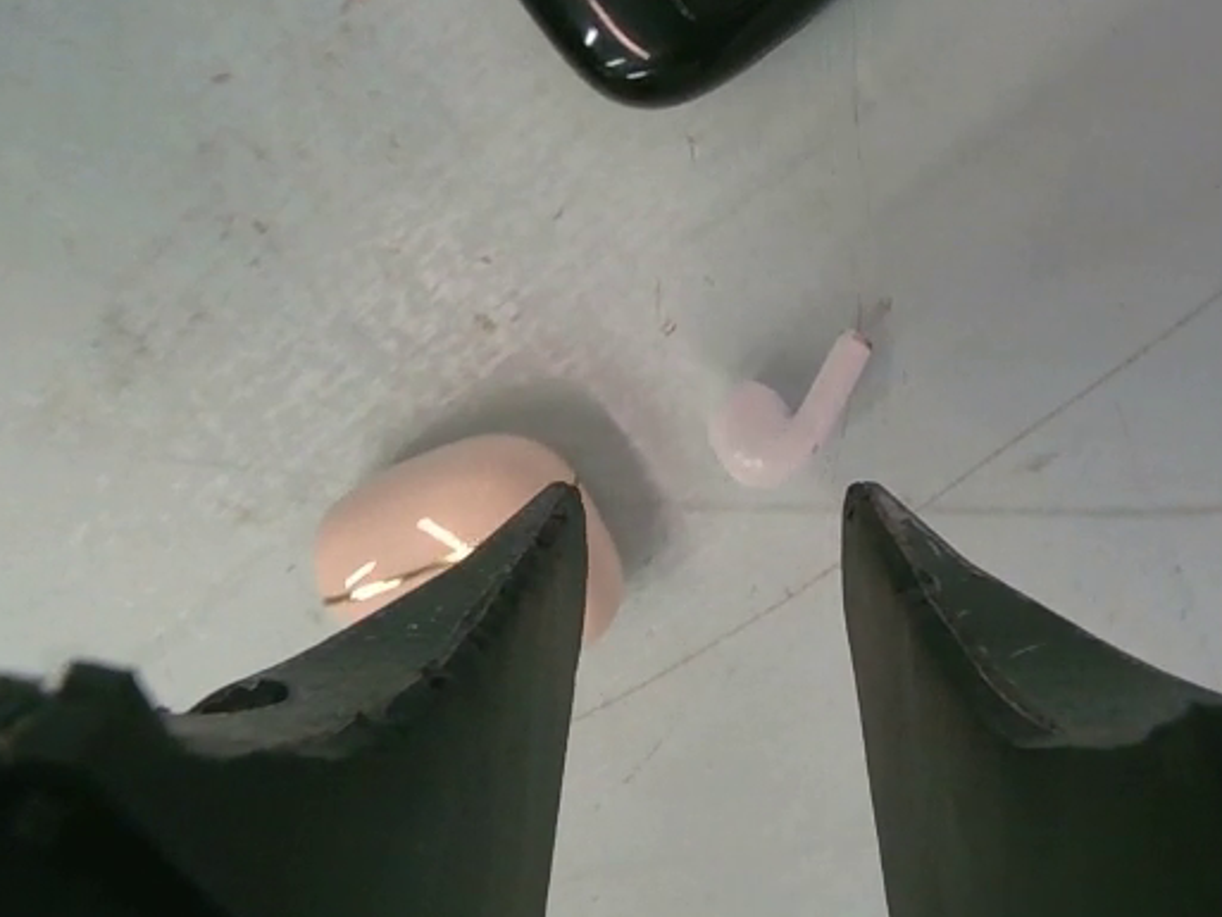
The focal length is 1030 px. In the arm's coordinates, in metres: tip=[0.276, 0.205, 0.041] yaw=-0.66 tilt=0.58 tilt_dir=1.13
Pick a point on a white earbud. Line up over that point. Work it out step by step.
White earbud: pixel (765, 439)
Going straight down, the gripper lands at: (730, 442)
Gap right in the picture ≈ 0.006 m
Gap up in the picture ≈ 0.001 m
Picture right, in the arm's axes = (cos(yaw), sin(yaw)) = (cos(-0.66), sin(-0.66)) = (0.790, -0.613)
Picture up, in the arm's axes = (-sin(yaw), cos(yaw)) = (0.613, 0.790)
Move = gap right × picture right + gap up × picture up = 0.006 × (0.790, -0.613) + 0.001 × (0.613, 0.790) = (0.005, -0.003) m
Target = tip + move = (0.276, 0.205) + (0.005, -0.003) = (0.281, 0.202) m
Length of the move = √(0.005² + (-0.003)²) = 0.006 m
Lined up already (within 0.02 m)? 0.006 < 0.02, so yes
